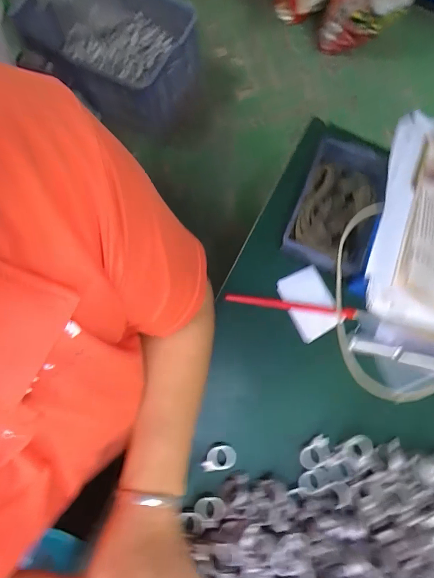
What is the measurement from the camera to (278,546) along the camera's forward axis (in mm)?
343

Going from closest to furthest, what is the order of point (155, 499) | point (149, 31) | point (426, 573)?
1. point (155, 499)
2. point (426, 573)
3. point (149, 31)

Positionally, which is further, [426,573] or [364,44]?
[364,44]

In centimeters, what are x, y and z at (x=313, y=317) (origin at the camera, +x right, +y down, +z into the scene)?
(12.1, 3.6, 41.5)

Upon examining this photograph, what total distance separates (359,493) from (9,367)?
37.4 cm

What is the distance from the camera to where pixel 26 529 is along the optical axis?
25.9 centimetres

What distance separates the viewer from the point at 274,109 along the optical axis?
60.58 inches

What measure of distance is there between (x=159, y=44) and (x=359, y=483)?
5.388ft

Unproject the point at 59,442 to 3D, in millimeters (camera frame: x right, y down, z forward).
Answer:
(-119, 116, 248)

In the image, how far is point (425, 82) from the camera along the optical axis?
1474 mm

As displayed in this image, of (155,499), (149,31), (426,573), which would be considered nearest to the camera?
(155,499)

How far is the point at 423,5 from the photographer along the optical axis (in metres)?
1.234

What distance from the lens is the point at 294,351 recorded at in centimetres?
42.8

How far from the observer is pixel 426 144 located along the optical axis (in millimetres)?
350

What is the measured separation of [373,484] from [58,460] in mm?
323

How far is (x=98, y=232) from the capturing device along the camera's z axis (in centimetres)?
17.3

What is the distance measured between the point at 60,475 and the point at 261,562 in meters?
0.223

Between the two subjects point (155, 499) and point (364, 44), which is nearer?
point (155, 499)

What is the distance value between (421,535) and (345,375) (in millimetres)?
167

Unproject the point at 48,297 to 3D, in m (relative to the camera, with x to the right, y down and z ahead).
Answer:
(-0.084, 0.004, 0.166)

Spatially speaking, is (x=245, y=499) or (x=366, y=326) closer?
(x=245, y=499)

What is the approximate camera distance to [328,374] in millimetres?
421

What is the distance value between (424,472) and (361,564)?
0.376 ft
